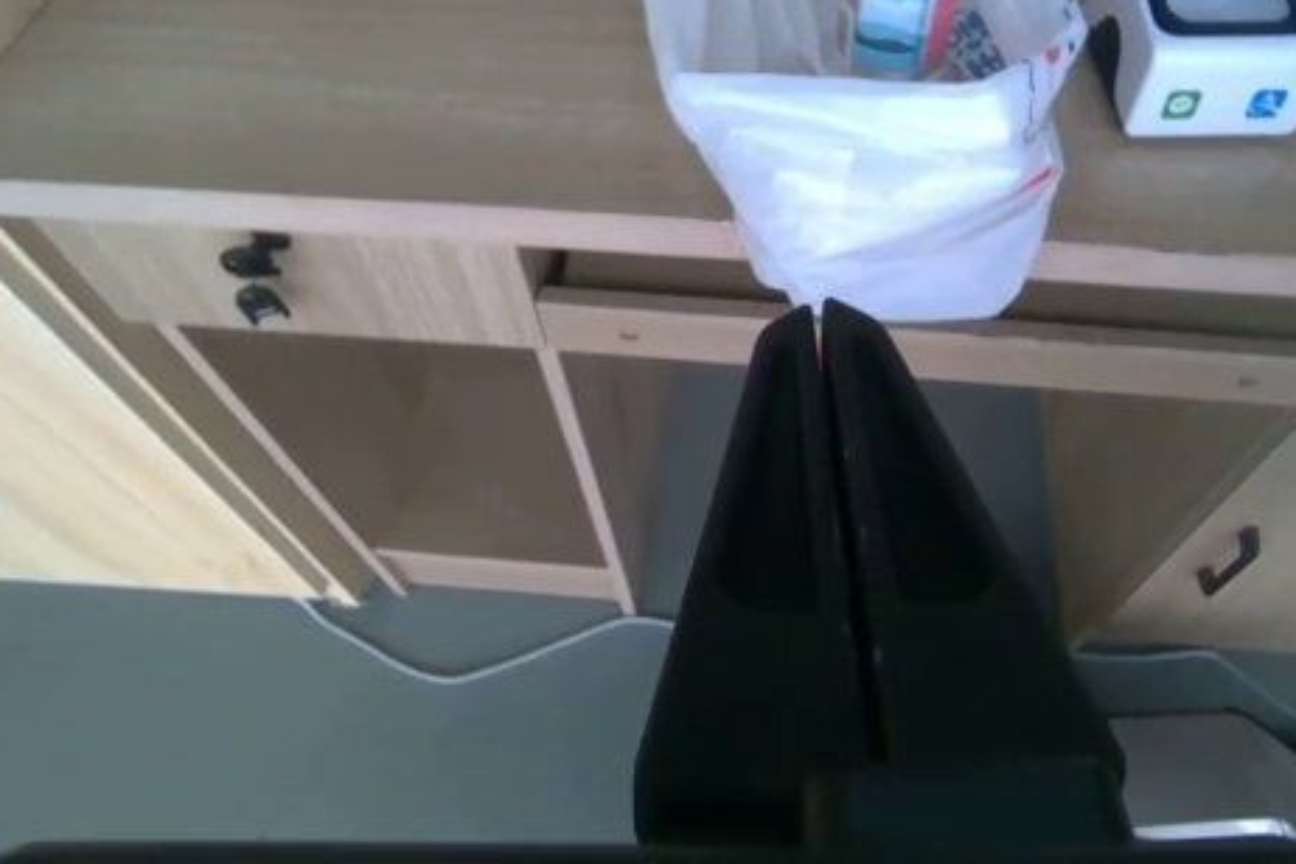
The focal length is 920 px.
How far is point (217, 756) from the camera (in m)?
0.93
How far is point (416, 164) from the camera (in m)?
0.46
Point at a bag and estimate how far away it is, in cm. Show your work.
Position in the image: (890, 178)
Opposite edges: (663, 86), (1058, 86)
Size in pixels = 1058 − 663 = 395 px
Real size ≈ 16.2 cm
Distance from the camera = focal length × real size ÷ size in pixels = 920 × 16.2 ÷ 395 = 37.7 cm
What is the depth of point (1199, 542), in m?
0.71
